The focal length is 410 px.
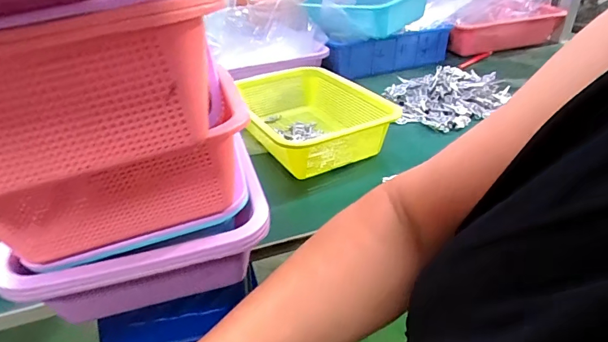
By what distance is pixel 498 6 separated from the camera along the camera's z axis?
106.2 centimetres

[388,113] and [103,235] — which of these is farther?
[388,113]

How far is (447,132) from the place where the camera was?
67.0cm

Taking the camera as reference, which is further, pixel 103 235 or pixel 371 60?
pixel 371 60

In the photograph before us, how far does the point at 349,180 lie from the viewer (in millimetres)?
557

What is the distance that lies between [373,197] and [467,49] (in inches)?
31.25

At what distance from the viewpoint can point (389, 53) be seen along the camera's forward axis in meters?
0.91

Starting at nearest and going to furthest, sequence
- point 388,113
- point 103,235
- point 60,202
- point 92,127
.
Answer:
point 92,127, point 60,202, point 103,235, point 388,113

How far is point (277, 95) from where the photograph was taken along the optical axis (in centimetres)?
74.8

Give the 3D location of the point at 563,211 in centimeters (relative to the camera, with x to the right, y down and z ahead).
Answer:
(11.4, 1.8, 18.0)

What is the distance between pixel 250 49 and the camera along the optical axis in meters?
0.97

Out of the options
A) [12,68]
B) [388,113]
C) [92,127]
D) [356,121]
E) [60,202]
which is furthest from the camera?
[356,121]

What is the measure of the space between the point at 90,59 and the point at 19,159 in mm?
71

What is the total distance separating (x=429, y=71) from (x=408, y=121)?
1.009 feet

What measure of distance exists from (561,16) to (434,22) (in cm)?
35.3

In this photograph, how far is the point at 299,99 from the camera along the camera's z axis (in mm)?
757

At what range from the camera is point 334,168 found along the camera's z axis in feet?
1.93

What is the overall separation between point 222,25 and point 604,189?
87.2 cm

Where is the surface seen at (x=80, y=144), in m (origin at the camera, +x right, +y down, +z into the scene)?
(-0.122, -0.014, 0.223)

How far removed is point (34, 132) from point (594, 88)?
0.904 ft

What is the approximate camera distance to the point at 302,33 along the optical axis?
913 mm

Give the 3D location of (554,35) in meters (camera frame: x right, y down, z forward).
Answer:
(0.663, -0.358, 1.080)
